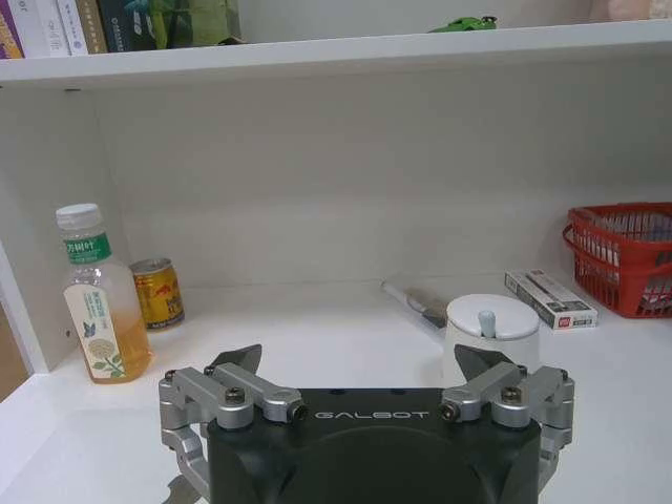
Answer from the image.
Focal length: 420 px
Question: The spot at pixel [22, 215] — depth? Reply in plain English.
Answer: The depth of the spot at pixel [22, 215] is 48 cm.

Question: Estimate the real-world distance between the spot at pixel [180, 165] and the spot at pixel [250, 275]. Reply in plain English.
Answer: The spot at pixel [250, 275] lies at a distance from the spot at pixel [180, 165] of about 21 cm.

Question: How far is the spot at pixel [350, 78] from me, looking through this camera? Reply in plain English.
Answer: Looking through the camera, the spot at pixel [350, 78] is about 60 cm away.

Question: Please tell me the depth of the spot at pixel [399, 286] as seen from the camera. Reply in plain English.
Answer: In camera coordinates, the spot at pixel [399, 286] has a depth of 66 cm.

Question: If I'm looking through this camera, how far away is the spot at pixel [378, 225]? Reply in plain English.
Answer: From where the picture was taken, the spot at pixel [378, 225] is about 68 cm away.

